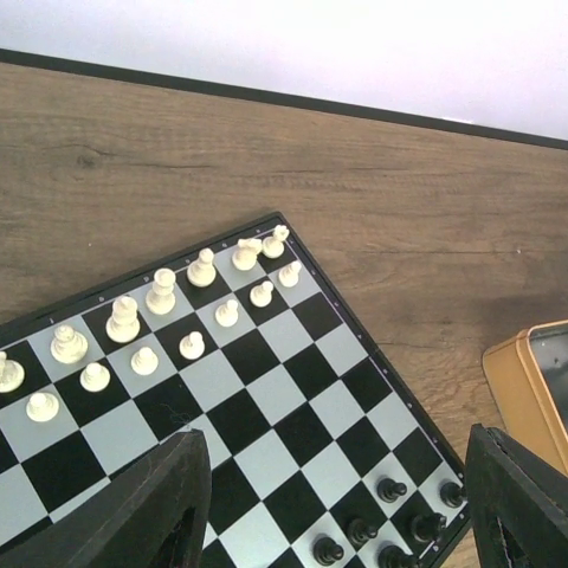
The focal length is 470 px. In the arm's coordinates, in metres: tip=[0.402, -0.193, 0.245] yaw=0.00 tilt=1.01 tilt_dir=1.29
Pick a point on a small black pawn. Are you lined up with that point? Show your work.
Small black pawn: at (391, 490)
Spot straight below the gripper: (189, 519)
Error right in the picture ≈ 0.125 m
Error up in the picture ≈ 0.018 m
Picture right, in the arm's axes = (cos(yaw), sin(yaw)) = (cos(0.00), sin(0.00)) = (1.000, 0.000)
Picture up, in the arm's axes = (-sin(yaw), cos(yaw)) = (0.000, 1.000)
Move = error right · picture right + error up · picture up = 0.125 · (1.000, 0.000) + 0.018 · (0.000, 1.000) = (0.125, 0.018) m
Target = tip + move = (0.402, -0.193) + (0.125, 0.018) = (0.527, -0.175) m
Length of the move = √(0.125² + 0.018²) = 0.126 m
Lined up (within 0.02 m)? 0.126 ≥ 0.02, so no
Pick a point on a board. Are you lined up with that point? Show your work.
Board: at (305, 414)
Spot straight below the gripper: (189, 519)
Error right in the picture ≈ 0.067 m
Error up in the picture ≈ 0.066 m
Picture right, in the arm's axes = (cos(yaw), sin(yaw)) = (cos(0.00), sin(0.00)) = (1.000, 0.000)
Picture up, in the arm's axes = (-sin(yaw), cos(yaw)) = (0.000, 1.000)
Move = error right · picture right + error up · picture up = 0.067 · (1.000, 0.000) + 0.066 · (0.000, 1.000) = (0.067, 0.066) m
Target = tip + move = (0.402, -0.193) + (0.067, 0.066) = (0.469, -0.127) m
Length of the move = √(0.067² + 0.066²) = 0.094 m
Lined up (within 0.02 m)? 0.094 ≥ 0.02, so no
